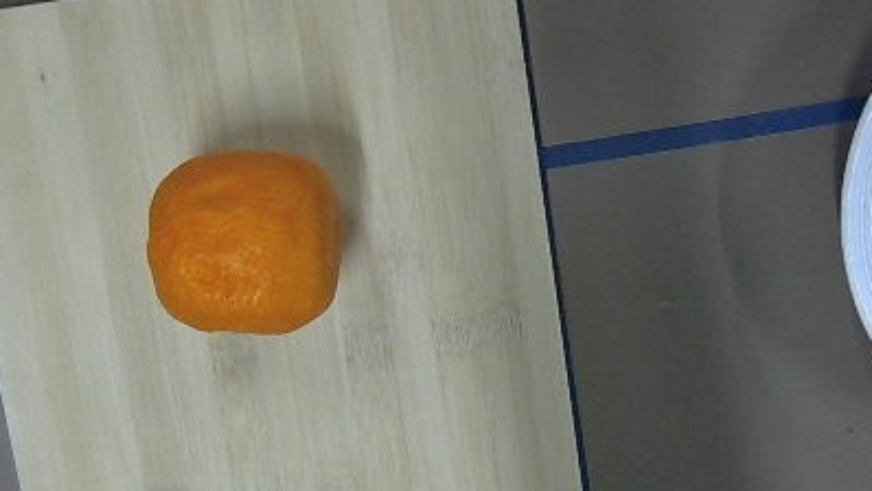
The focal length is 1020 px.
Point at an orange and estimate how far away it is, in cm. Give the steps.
Pixel: (246, 222)
Opposite edges: (147, 243), (340, 243)
Span in the image = 340 - 147 = 193 px
True span ~ 7.0 cm
Depth = focal length * true span / span in the image = 1020 * 7.0 / 193 = 37.0 cm
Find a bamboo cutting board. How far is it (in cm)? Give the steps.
Pixel: (402, 430)
Opposite edges: (1, 385), (554, 308)
Span in the image = sqrt((554 - 1)**2 + (385 - 308)**2) = 558 px
True span ~ 24.1 cm
Depth = focal length * true span / span in the image = 1020 * 24.1 / 558 = 44.1 cm
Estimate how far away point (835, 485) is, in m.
0.470
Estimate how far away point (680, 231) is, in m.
0.453
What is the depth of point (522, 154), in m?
0.434
